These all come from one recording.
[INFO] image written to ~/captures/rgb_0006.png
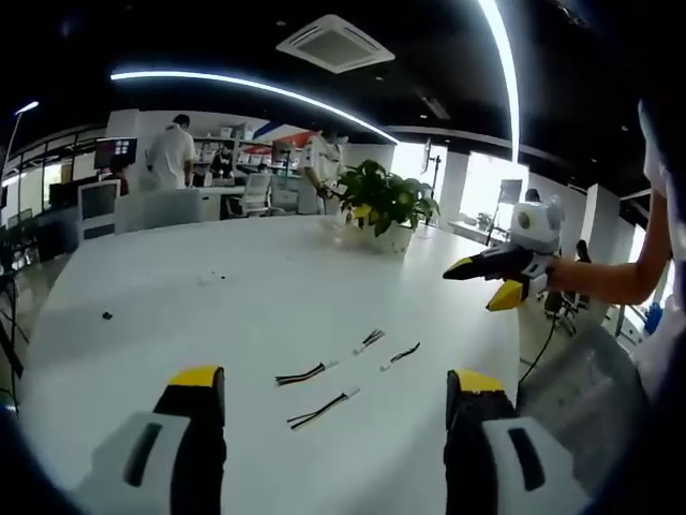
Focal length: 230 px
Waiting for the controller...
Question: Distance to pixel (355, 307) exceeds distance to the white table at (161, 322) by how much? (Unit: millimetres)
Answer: 163mm.

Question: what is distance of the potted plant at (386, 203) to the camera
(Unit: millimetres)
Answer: 731mm.

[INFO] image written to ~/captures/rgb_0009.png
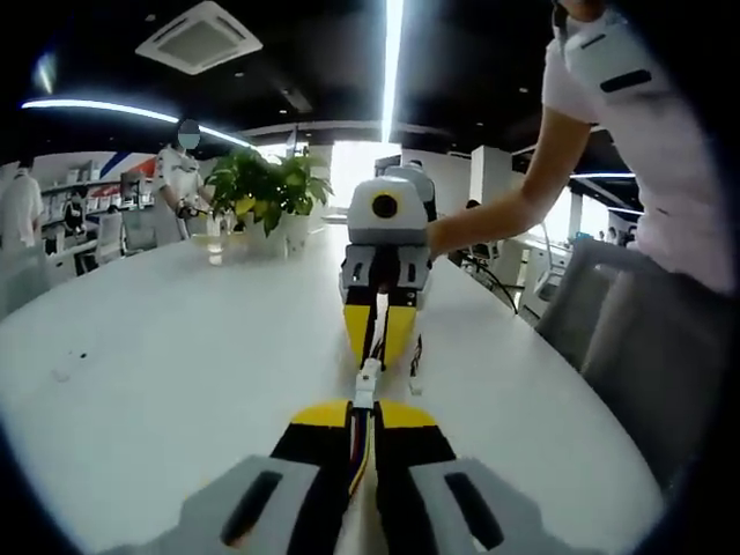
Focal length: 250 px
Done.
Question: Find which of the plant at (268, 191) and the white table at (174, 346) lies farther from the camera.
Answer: The plant.

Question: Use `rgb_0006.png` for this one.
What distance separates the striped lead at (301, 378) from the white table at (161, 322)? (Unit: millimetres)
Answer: 249mm.

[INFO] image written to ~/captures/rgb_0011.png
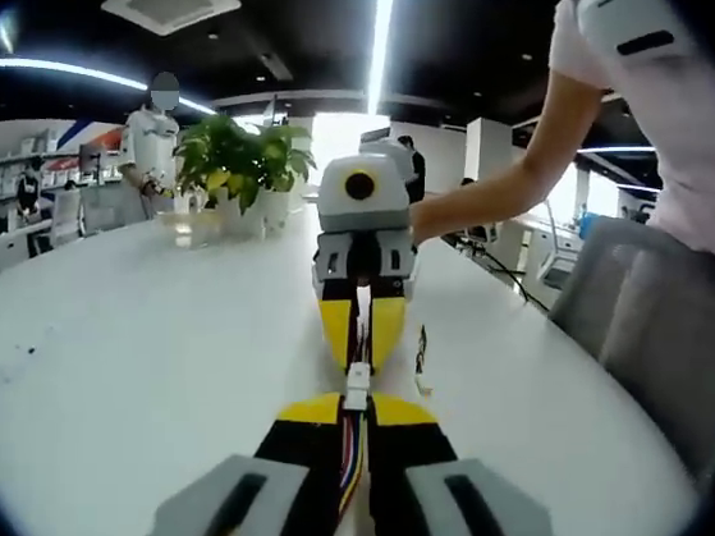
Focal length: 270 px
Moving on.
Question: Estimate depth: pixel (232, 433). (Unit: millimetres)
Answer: 124mm.

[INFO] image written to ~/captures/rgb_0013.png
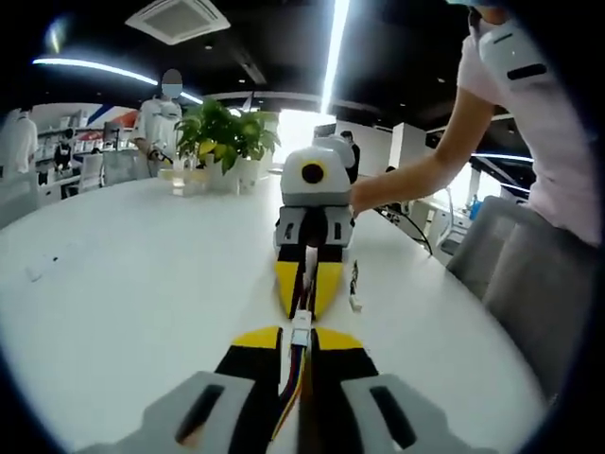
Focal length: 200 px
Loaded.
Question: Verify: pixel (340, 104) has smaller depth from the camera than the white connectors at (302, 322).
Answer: No.

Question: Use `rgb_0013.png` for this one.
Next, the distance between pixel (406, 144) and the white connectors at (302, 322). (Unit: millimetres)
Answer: 5344mm.

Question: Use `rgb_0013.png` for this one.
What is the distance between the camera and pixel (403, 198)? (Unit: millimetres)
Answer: 328mm.

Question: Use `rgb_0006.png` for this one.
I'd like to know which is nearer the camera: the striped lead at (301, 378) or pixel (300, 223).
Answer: The striped lead at (301, 378).

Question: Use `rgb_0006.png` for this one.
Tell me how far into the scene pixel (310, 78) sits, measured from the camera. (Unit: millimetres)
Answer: 3193mm.

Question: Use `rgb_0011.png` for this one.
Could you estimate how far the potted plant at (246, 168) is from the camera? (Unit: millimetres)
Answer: 539mm.

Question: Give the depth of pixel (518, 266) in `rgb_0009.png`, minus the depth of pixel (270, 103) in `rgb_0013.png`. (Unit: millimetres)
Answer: -1203mm.

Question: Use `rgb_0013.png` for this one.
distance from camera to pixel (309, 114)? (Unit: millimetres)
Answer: 4742mm.

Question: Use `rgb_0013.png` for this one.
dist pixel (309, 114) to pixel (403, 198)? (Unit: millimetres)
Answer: 5453mm.

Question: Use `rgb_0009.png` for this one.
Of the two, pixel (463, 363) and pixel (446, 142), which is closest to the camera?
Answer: Pixel (463, 363).

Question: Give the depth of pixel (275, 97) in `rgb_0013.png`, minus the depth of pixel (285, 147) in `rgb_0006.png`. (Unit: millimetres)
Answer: 607mm.

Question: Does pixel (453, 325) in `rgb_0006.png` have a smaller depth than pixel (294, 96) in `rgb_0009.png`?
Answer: Yes.

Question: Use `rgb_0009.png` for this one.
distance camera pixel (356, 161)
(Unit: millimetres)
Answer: 4931mm.

